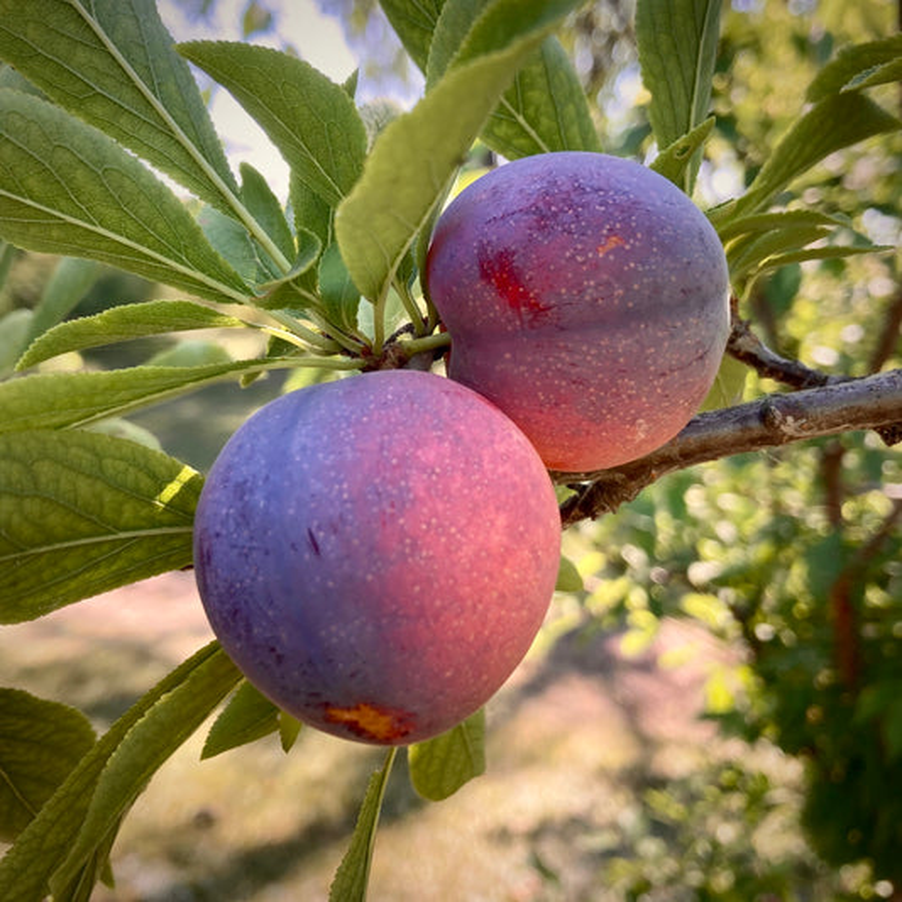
- the plum @ (x=378, y=554) width: 4.6 centimeters
- the green foliage @ (x=124, y=327) depth from viewpoint: 17.3 centimeters
- farther of the plum @ (x=378, y=554) and the twig @ (x=770, y=357): The twig
